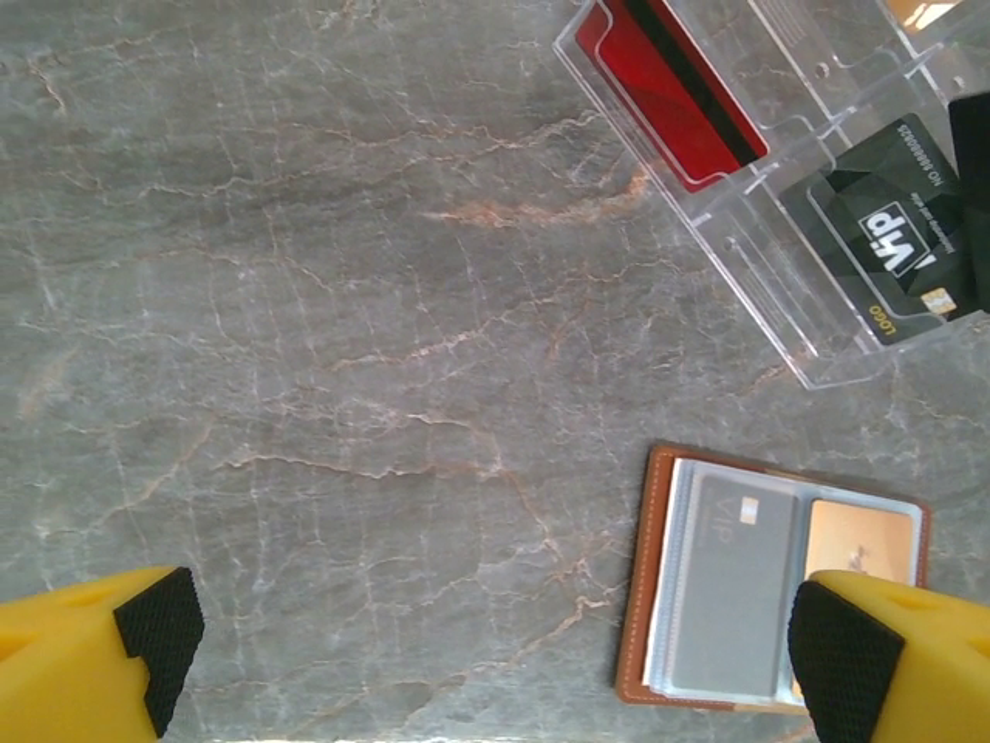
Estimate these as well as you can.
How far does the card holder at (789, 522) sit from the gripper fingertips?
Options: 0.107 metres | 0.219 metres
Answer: 0.219 metres
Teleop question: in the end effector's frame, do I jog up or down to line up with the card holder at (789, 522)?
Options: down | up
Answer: down
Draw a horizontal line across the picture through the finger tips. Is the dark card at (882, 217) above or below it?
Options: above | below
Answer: above
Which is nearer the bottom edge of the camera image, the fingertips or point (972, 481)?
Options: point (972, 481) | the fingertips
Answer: the fingertips
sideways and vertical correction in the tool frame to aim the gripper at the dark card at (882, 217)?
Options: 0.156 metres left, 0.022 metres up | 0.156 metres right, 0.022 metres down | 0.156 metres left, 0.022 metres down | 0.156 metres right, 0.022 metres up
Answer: 0.156 metres right, 0.022 metres up
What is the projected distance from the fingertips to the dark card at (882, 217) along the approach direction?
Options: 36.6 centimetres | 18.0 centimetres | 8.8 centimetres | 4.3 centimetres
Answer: 18.0 centimetres
